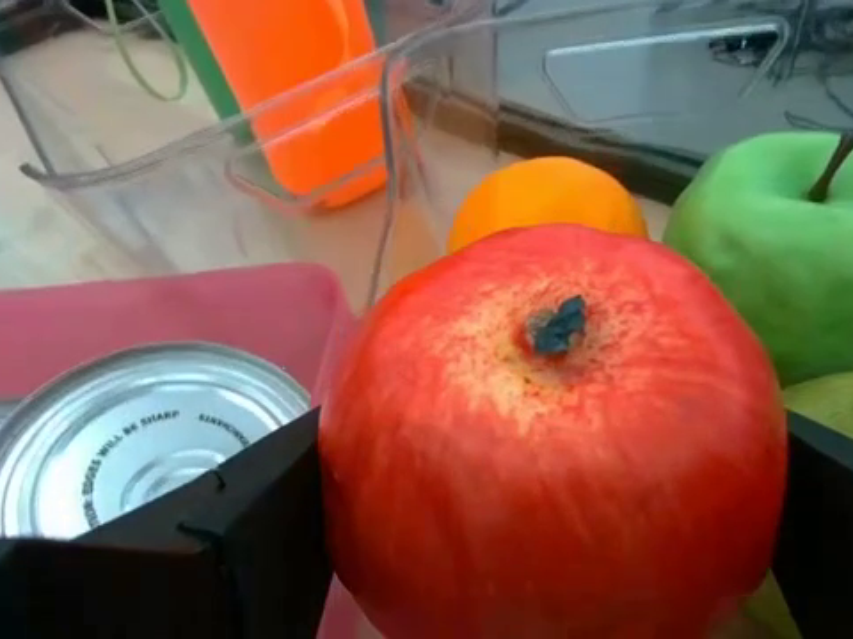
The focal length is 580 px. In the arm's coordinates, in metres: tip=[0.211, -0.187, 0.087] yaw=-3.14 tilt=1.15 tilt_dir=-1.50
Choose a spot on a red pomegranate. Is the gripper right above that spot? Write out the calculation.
Red pomegranate: pixel (557, 426)
Spot straight below the gripper: (541, 420)
Offset right in the picture ≈ 0.003 m
Offset up in the picture ≈ -0.025 m
Picture right, in the arm's axes = (cos(yaw), sin(yaw)) = (cos(-3.14), sin(-3.14)) = (-1.000, -0.002)
Picture up, in the arm's axes = (-sin(yaw), cos(yaw)) = (0.002, -1.000)
Move = offset right * picture right + offset up * picture up = 0.003 * (-1.000, -0.002) + (-0.025) * (0.002, -1.000) = (-0.003, 0.025) m
New position = tip + move = (0.211, -0.187) + (-0.003, 0.025) = (0.208, -0.162) m
Length of the move = sqrt((-0.003)^2 + 0.025^2) = 0.025 m
Lined up (within 0.02 m)? 0.025 >= 0.02, so no
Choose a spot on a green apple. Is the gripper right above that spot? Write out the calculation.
Green apple: pixel (809, 224)
Spot straight below the gripper: (541, 420)
Offset right in the picture ≈ 0.073 m
Offset up in the picture ≈ 0.062 m
Picture right, in the arm's axes = (cos(yaw), sin(yaw)) = (cos(-3.14), sin(-3.14)) = (-1.000, -0.002)
Picture up, in the arm's axes = (-sin(yaw), cos(yaw)) = (0.002, -1.000)
Move = offset right * picture right + offset up * picture up = 0.073 * (-1.000, -0.002) + 0.062 * (0.002, -1.000) = (-0.073, -0.062) m
New position = tip + move = (0.211, -0.187) + (-0.073, -0.062) = (0.138, -0.249) m
Length of the move = sqrt((-0.073)^2 + (-0.062)^2) = 0.096 m
Lined up (within 0.02 m)? 0.096 >= 0.02, so no
